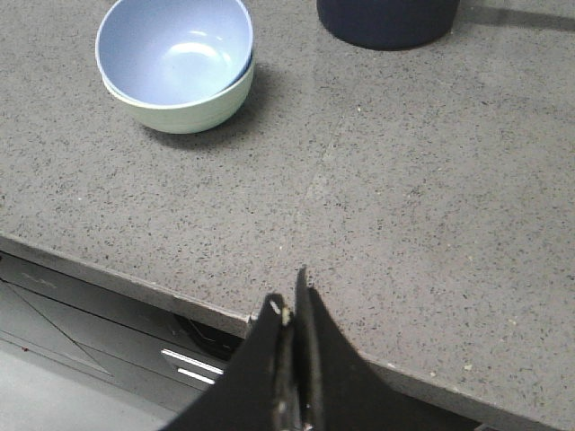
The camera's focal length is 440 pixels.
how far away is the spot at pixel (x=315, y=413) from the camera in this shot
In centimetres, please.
6.6

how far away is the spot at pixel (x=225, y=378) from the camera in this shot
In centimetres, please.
7.5

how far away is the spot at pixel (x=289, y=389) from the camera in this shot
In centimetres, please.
9.2

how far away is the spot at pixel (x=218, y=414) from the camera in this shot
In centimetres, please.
6.5

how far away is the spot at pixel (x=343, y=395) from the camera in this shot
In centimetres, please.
6.9

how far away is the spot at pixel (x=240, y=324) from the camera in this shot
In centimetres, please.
30.7

